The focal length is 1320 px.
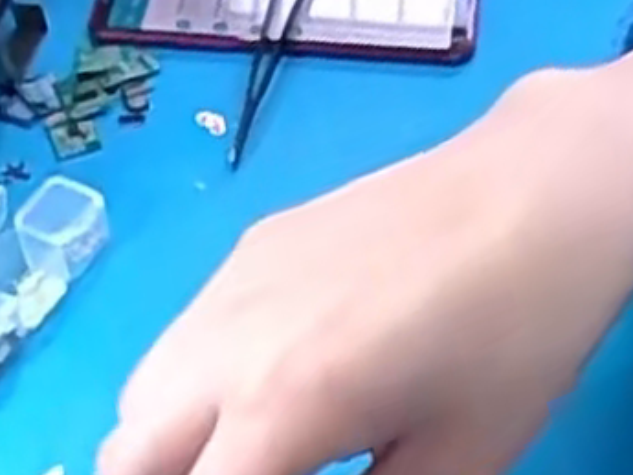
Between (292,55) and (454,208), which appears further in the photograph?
(292,55)

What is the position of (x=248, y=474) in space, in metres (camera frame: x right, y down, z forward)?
(-0.014, 0.047, 0.266)

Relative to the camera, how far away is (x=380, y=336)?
26.4 centimetres

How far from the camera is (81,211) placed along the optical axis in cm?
43.6

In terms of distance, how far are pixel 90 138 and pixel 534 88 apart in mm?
222

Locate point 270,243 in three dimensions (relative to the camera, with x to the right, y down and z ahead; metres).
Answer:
(-0.011, 0.001, 0.303)

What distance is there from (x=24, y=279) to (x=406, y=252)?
0.21 meters

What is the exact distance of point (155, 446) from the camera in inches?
11.34

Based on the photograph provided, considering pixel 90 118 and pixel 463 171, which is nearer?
pixel 463 171

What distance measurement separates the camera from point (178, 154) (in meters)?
0.48

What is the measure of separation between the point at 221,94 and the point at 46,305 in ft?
0.37

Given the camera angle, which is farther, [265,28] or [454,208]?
[265,28]

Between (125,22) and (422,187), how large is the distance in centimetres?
26.2

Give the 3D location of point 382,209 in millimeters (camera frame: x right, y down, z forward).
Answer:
(15, -6, 294)

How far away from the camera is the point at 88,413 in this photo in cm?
41.2

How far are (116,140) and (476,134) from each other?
212 millimetres

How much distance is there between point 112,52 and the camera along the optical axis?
20.22 inches

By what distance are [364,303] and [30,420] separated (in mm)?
176

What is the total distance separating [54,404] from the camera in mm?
413

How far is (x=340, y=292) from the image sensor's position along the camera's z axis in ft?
0.89

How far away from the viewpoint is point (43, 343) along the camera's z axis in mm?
423
